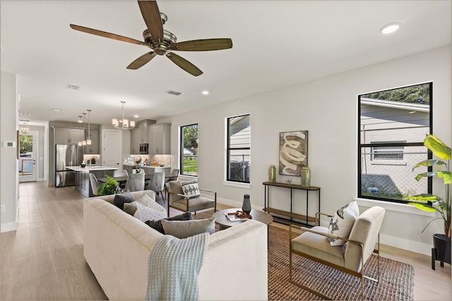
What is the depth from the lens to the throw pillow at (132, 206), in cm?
226.6
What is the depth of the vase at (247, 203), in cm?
317.8
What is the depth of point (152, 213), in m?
2.07
